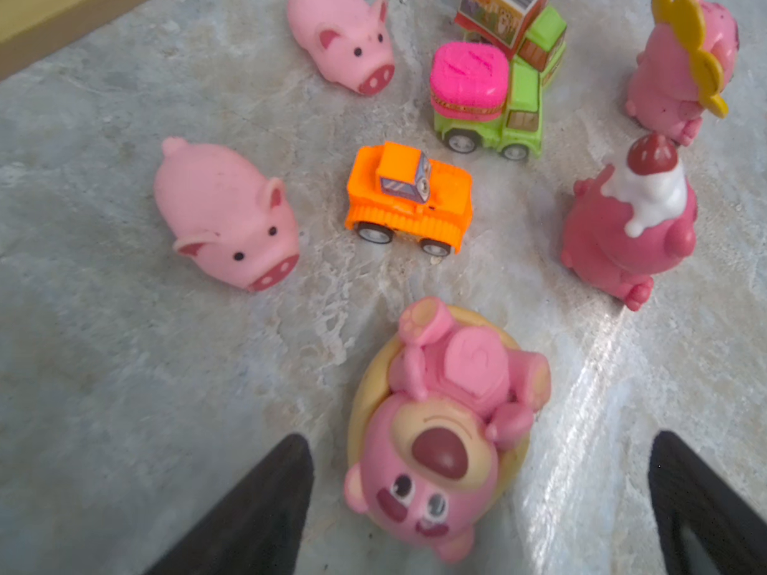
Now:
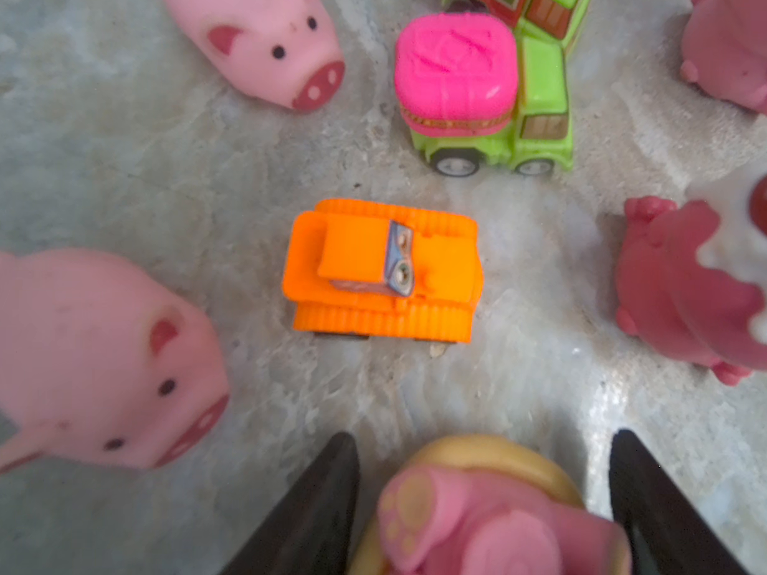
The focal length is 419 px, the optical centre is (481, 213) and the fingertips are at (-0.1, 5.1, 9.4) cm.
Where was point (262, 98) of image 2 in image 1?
[339, 81]
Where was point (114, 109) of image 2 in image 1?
[238, 77]
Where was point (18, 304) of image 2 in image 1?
[195, 166]
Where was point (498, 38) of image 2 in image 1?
[498, 59]
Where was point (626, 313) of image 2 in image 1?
[566, 252]
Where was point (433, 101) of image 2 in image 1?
[453, 90]
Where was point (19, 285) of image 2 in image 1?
[195, 157]
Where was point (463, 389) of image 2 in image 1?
[450, 288]
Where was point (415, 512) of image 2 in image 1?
[422, 317]
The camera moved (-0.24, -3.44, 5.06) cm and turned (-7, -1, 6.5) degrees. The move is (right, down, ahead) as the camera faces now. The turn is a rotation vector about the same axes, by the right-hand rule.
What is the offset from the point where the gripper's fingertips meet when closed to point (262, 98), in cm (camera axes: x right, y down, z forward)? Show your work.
Same point in image 1: (339, 81)
Lens distortion: small
With the camera's turn undone = (339, 81) rotated by (7, 1, -6.5) degrees = (323, 41)
Disparity in x = 323 − 262 = 61 px
Pixels from centre = 323 − 481 = -158 px
Depth = (focal length × move right − pixels from centre × move ahead) ÷ disparity = (419 × (-0.24) − (-158) × 5.06) ÷ 61 = (-100.56 − (-799.48)) ÷ 61 = 698.92 ÷ 61 = 11.5 cm
Right of the camera = (x − centre x) × depth ÷ focal length = (262 − 481) × 11.5 ÷ 419 = -6.0 cm
Down from the camera = (y − centre y) × depth ÷ focal length = (98 − 213) × 11.5 ÷ 419 = -3.2 cm
Offset = (right, down, depth) − fingertips = (-6.0, -3.2, 11.5) − (-0.1, 5.1, 9.4) = (-5.9, -8.3, 2.1) cm
Would the fingertips close on that exact spot? no
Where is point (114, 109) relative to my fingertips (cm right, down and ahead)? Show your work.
Same point in image 1: (238, 77)
Lens distortion: small
With the camera's turn undone = (238, 77) rotated by (7, 1, -6.5) degrees = (220, 49)
Disparity in x = 220 − 114 = 106 px
Pixels from centre = 220 − 481 = -261 px
Depth = (focal length × move right − pixels from centre × move ahead) ÷ disparity = (419 × (-0.24) − (-261) × 5.06) ÷ 106 = (-100.56 − (-1320.66)) ÷ 106 = 1220.1 ÷ 106 = 11.5 cm
Right of the camera ≈ -10.1 cm
Down from the camera ≈ -2.7 cm
Offset = (right, down, depth) − fingertips = (-10.1, -2.7, 11.5) − (-0.1, 5.1, 9.4) = (-10.0, -7.8, 2.1) cm
Would the fingertips close on that exact spot? no
